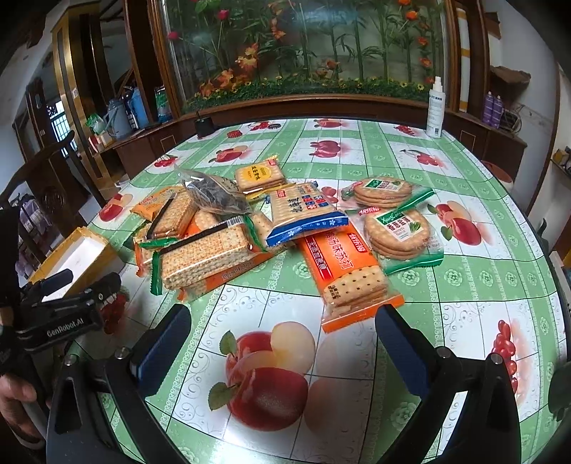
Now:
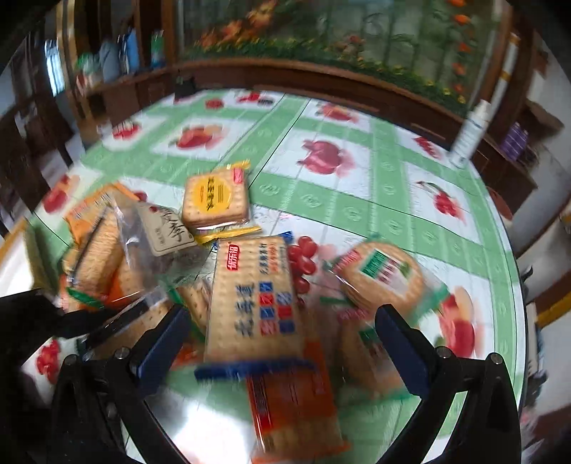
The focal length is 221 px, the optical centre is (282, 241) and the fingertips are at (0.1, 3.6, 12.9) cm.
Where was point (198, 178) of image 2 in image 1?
[243, 168]
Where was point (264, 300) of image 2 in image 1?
[307, 200]
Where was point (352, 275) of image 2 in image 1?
[361, 189]
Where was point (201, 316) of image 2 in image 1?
[264, 226]
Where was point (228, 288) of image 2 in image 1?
[281, 202]
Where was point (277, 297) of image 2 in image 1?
[314, 198]
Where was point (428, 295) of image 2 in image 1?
[416, 190]
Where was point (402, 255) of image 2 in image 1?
[392, 178]
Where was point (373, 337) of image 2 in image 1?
[388, 219]
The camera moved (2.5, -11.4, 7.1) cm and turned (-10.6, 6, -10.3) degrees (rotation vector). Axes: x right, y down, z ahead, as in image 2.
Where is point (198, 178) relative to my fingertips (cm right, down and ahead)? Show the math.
Same point in image 1: (243, 168)
Lens distortion: small
Corrected for the turn = (243, 168) rotated by (10.6, -6, 10.3) degrees = (233, 108)
Parallax in y = 108 - 178 = -70 px
Pixels from centre = 108 - 241 = -133 px
Depth = (focal length * move down - pixels from centre * move ahead) / parallax = (221 * (-11.4) - (-133) * 7.1) / (-70) = (-2519.4 - (-944.3)) / (-70) = -1575.1 / (-70) = 22.5 cm
Right of the camera ~ -9.4 cm
Down from the camera ~ -7.0 cm
From the fingertips = (right, down, depth) - fingertips = (-9.4, -7.0, 22.5) - (0.1, 3.6, 12.9) = (-9.5, -10.6, 9.6) cm
Would closing now pinch that exact spot? no
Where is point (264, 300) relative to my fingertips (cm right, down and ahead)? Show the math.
Same point in image 1: (307, 200)
Lens distortion: small
Corrected for the turn = (307, 200) rotated by (10.6, -6, 10.3) degrees = (295, 160)
Parallax in y = 160 - 300 = -140 px
Pixels from centre = 160 - 241 = -81 px
Depth = (focal length * move down - pixels from centre * move ahead) / parallax = (221 * (-11.4) - (-81) * 7.1) / (-140) = (-2519.4 - (-575.1)) / (-140) = -1944.3 / (-140) = 13.9 cm
Right of the camera = (x - centre x) * depth / focal length = (264 - 282) * 13.9 / 221 = -1.1 cm
Down from the camera = (y - centre y) * depth / focal length = (300 - 241) * 13.9 / 221 = 3.7 cm
From the fingertips = (right, down, depth) - fingertips = (-1.1, 3.7, 13.9) - (0.1, 3.6, 12.9) = (-1.2, 0.1, 1.0) cm
Would closing now pinch that exact spot? maybe
